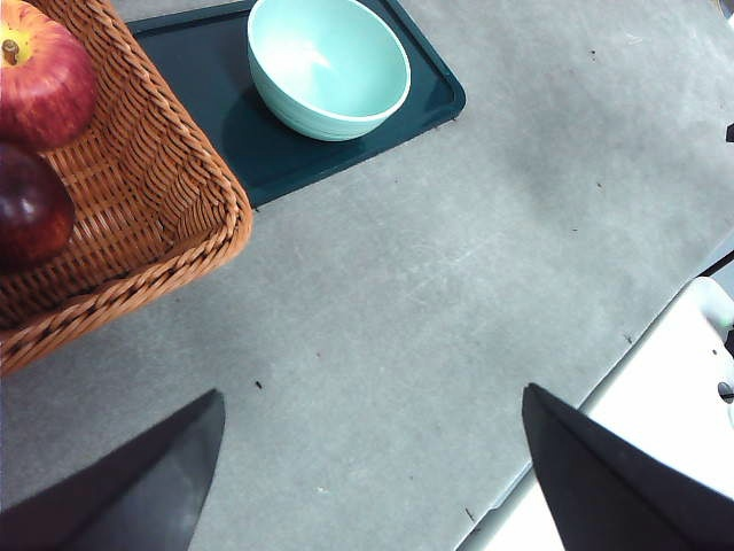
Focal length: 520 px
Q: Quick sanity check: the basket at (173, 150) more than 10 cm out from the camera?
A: yes
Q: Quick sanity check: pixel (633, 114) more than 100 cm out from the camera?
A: no
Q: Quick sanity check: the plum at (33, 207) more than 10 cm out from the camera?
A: yes
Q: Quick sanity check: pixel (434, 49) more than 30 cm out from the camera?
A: yes
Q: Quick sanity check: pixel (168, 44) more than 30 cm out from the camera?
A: yes
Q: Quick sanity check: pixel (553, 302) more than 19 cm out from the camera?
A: yes
